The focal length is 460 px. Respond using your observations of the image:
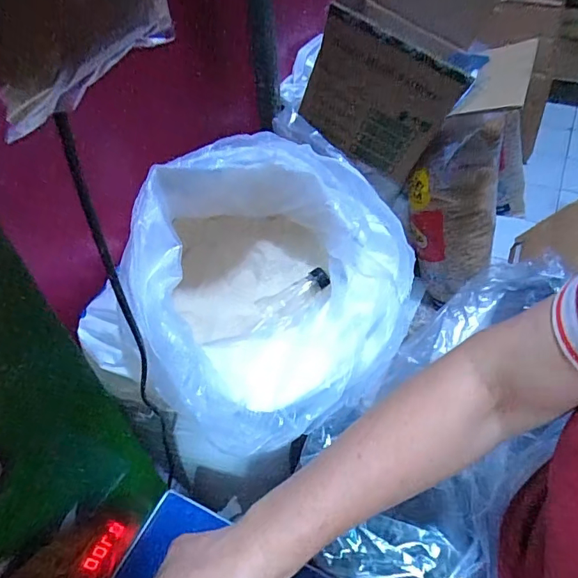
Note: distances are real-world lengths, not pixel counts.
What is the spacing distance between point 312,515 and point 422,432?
0.312 feet

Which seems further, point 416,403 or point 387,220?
point 387,220

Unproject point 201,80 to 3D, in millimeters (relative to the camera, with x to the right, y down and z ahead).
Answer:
(-170, -402, 892)

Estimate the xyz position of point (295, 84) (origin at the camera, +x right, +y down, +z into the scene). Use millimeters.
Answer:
(13, -431, 974)

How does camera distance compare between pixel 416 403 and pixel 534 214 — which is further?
pixel 534 214

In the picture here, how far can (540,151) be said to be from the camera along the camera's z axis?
1.621m

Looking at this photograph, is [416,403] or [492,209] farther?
[492,209]

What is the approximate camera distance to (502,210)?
1356 mm

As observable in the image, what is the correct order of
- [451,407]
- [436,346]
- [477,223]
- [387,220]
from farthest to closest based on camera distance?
[477,223] → [436,346] → [387,220] → [451,407]

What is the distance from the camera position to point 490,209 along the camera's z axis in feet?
3.119

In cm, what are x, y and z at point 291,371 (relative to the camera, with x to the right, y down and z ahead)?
(0.4, 10.4, 58.4)

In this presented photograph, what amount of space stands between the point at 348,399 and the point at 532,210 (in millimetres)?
1165

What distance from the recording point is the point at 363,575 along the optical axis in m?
0.412

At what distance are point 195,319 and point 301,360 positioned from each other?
0.692 feet

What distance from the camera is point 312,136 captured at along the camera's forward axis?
762mm

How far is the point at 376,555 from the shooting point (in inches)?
16.29

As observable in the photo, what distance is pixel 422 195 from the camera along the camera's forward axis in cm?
90.5

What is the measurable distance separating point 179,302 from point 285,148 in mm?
279

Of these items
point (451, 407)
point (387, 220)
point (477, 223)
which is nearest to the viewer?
point (451, 407)

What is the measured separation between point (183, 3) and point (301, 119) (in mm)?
253

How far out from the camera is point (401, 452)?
1.047 ft

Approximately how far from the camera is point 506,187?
52.46 inches

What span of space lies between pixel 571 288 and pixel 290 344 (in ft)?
1.119
